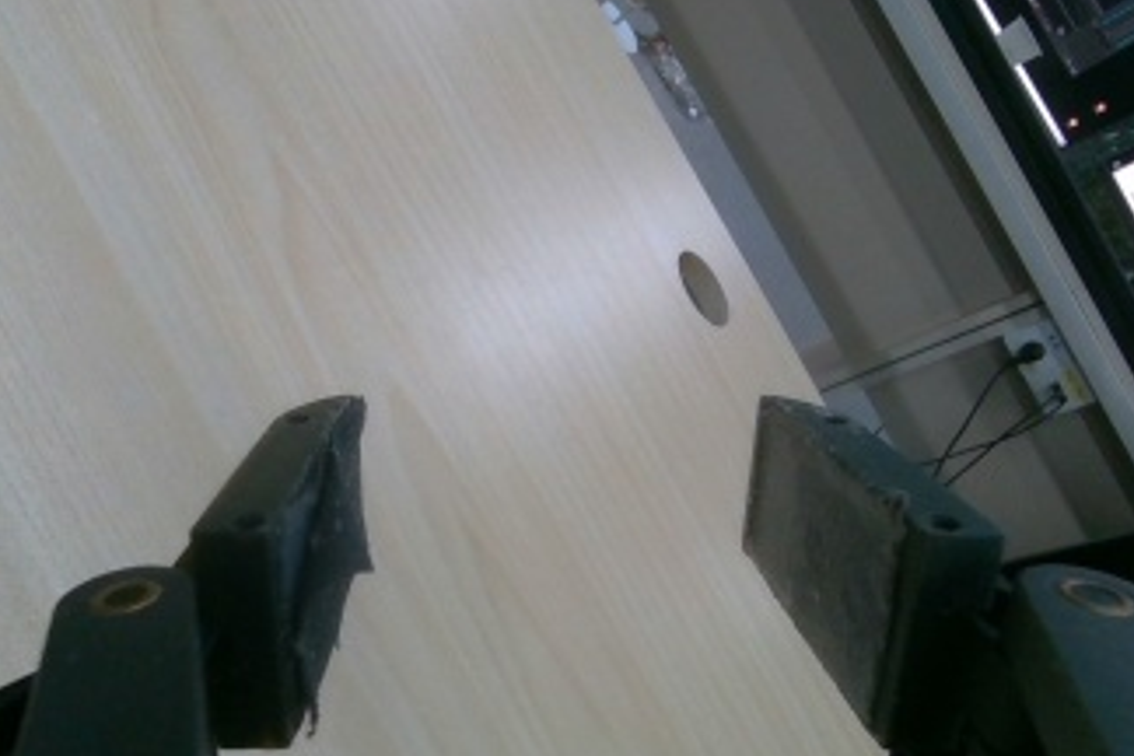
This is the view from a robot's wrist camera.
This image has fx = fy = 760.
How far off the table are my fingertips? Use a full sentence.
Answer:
To bring its tips level with the table, the hand must descend 11.6 cm.
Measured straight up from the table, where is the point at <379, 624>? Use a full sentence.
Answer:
The point at <379, 624> is 0.0 cm above the table.
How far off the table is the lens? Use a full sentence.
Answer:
The lens's height over the table is 18.4 cm.
